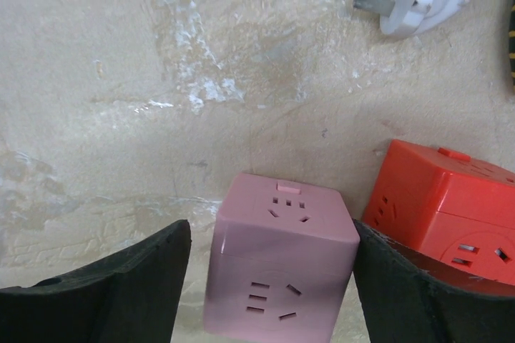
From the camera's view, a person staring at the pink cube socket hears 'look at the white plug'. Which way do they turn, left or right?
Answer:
right
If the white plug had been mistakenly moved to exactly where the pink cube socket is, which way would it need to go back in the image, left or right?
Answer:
right
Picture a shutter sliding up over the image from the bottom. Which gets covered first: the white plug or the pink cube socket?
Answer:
the pink cube socket
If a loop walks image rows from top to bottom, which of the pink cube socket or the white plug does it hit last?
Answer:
the pink cube socket
